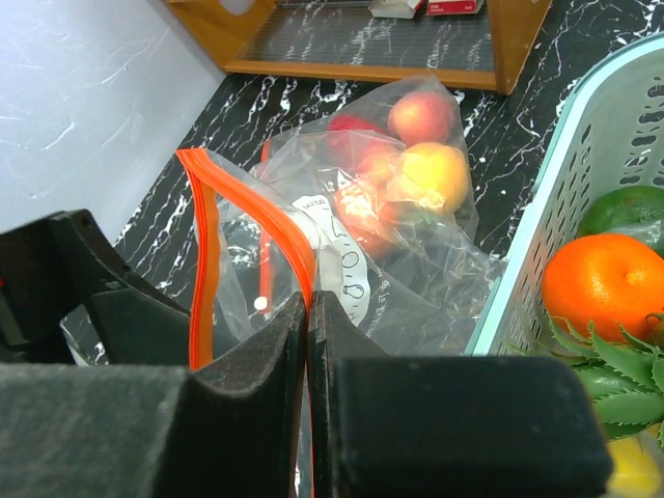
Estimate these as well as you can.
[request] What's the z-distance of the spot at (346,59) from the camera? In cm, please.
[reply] 60.9
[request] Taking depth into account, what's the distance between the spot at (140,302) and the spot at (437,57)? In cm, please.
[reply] 48.9
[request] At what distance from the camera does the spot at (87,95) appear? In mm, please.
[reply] 596
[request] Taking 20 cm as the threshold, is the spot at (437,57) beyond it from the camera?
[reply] yep
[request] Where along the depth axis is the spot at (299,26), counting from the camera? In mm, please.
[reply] 695
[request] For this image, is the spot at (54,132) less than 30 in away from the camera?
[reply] yep
